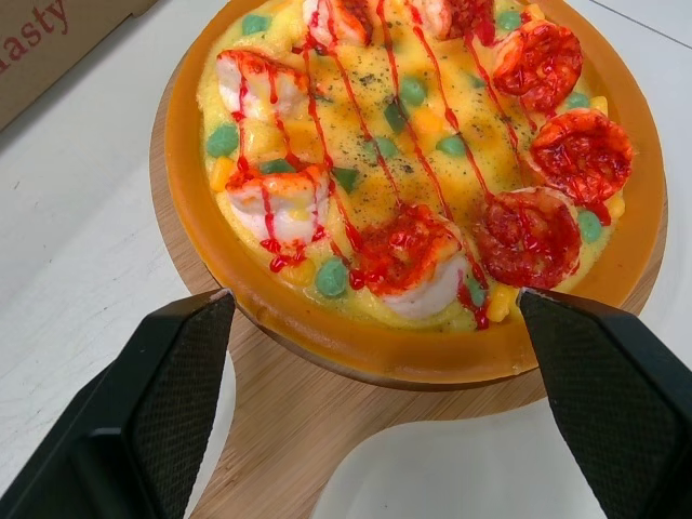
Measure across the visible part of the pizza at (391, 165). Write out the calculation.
Real size: about 13.9 cm
Opposite edges: (205, 165), (630, 165)
Size in the image = 630 - 205 = 425 px
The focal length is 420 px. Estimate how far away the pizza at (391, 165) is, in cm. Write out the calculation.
Distance = focal length * real size / size in the image = 420 * 13.9 / 425 = 13.7 cm
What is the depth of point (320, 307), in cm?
12.4
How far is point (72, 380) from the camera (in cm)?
13.7
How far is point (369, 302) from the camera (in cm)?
12.5
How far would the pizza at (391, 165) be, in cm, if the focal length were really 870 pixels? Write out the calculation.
Distance = focal length * real size / size in the image = 870 * 13.9 / 425 = 28.5 cm
